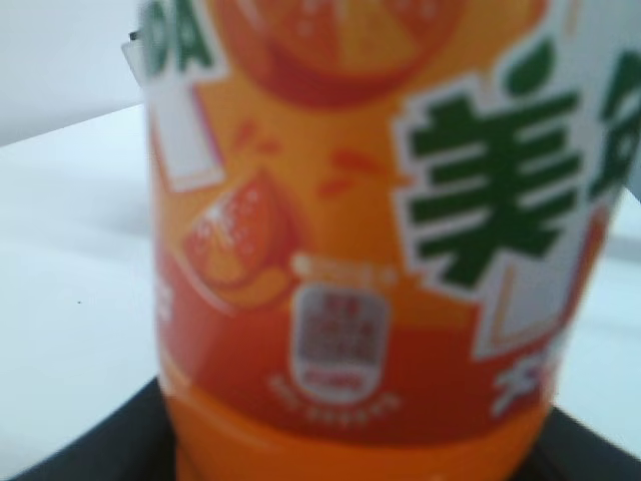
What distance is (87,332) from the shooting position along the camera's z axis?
0.264m

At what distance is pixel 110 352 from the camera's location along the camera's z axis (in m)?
0.256

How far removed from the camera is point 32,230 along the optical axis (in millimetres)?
328

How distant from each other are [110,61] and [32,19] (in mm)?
83

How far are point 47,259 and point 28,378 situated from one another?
0.310 feet

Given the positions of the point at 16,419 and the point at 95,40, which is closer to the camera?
the point at 16,419

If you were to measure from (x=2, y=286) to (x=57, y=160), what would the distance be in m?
0.167

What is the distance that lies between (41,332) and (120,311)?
0.130 feet

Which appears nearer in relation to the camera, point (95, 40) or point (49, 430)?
point (49, 430)

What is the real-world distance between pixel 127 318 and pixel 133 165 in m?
0.196

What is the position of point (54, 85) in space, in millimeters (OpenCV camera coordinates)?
(-281, -147, 518)

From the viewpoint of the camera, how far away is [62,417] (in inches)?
8.72

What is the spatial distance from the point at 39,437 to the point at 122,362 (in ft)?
0.161

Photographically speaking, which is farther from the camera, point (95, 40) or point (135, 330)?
point (95, 40)

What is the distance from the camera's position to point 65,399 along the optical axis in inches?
9.03

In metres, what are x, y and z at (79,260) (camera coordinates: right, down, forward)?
(-0.154, 0.021, 0.312)

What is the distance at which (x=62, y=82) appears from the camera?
0.523 m

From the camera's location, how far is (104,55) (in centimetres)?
54.2

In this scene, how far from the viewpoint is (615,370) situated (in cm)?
24.4

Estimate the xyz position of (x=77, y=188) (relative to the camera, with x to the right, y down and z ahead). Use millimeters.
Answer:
(-190, -29, 383)

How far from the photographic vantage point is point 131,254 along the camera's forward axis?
32.6 cm
